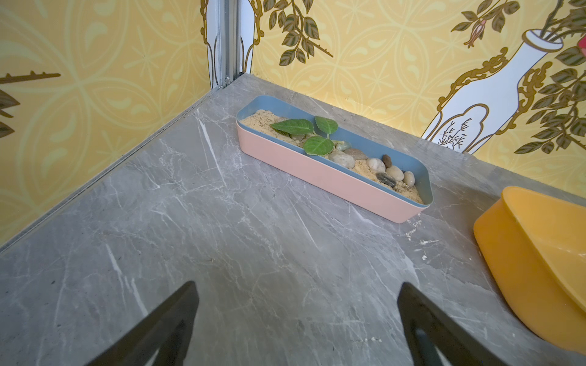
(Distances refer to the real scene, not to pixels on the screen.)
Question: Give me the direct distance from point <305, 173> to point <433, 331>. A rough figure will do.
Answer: About 8 in

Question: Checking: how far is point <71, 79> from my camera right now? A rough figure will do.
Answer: About 8 in

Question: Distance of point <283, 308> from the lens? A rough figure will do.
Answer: About 7 in

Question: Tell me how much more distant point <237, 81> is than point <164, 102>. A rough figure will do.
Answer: About 3 in

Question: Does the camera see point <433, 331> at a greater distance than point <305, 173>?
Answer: Nope

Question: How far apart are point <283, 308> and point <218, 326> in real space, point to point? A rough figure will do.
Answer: About 2 in

